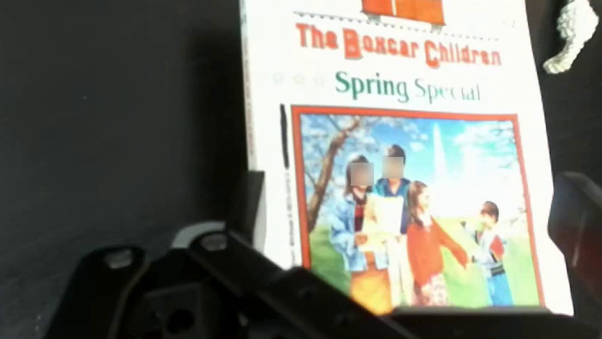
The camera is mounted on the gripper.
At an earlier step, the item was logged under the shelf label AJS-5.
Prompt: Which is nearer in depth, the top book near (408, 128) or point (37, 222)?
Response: point (37, 222)

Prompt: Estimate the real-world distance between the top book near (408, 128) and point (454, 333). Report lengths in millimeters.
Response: 120 mm

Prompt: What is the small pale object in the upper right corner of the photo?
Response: It is a small, whitish object with a bumpy texture and a curved shape.

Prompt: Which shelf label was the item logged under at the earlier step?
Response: The item was logged under the shelf label AJS-5.

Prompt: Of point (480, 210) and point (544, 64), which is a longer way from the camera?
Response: point (544, 64)

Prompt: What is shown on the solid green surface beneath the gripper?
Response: The surface beneath the gripper is not green; it is black or very dark.

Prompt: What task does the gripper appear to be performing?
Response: Grasping or placing a book

